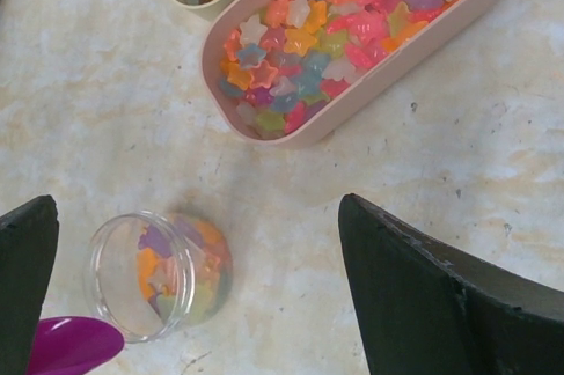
1. Figure out the distance from the fingertips to the candies at (351, 5).
1) 214 mm
2) 442 mm
1)
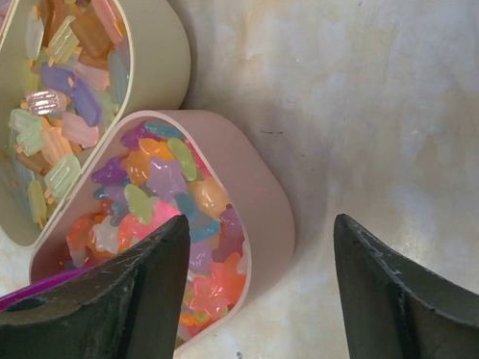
2. Figure out the distance from the fingertips to the candies at (163, 192).
1) 13 mm
2) 66 mm
3) 22 mm
4) 38 mm
2)
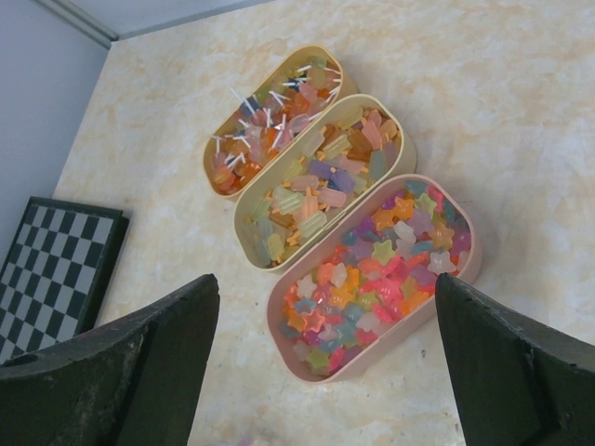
3. Figure out the distance from the fingertips to the pink plastic tub at (469, 265).
1) 106 mm
2) 164 mm
2)
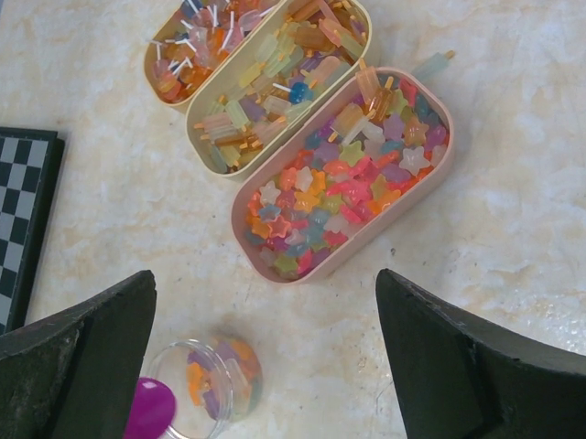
4. Figure out the distance from the fingertips to the candies at (345, 177).
1) 119 mm
2) 197 mm
2)
